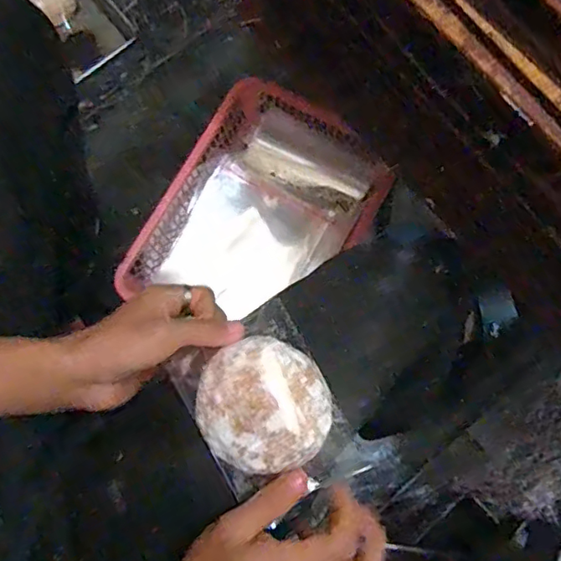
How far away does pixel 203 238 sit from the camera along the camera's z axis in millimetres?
622

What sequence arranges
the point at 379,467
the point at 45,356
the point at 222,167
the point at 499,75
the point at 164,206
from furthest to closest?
the point at 379,467 → the point at 222,167 → the point at 164,206 → the point at 45,356 → the point at 499,75

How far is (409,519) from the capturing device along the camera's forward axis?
0.79 meters

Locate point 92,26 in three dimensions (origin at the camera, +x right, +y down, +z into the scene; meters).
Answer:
(-0.348, -0.470, 1.006)

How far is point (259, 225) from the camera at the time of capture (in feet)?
2.07

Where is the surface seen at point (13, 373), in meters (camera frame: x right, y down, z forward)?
(-0.165, 0.058, 0.336)

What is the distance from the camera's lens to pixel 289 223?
0.63 m

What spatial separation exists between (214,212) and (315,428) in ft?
1.09

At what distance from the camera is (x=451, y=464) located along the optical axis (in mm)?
818

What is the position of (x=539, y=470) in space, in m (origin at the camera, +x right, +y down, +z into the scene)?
(0.388, 0.284, 0.814)

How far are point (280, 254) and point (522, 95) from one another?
399 mm

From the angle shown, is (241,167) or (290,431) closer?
(290,431)

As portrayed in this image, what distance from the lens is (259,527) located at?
33.5cm

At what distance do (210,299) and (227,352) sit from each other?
0.05 metres

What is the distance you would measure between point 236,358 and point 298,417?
56 millimetres

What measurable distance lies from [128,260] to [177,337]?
210mm

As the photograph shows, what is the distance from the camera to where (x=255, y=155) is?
61.7 cm

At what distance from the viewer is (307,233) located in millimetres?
632

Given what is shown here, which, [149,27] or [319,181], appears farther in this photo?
[149,27]

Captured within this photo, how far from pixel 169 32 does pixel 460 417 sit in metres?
0.85

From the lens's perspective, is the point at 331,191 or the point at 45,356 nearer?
the point at 45,356

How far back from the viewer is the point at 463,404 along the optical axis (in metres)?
0.84

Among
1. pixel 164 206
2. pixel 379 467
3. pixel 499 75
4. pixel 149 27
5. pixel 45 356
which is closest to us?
pixel 499 75
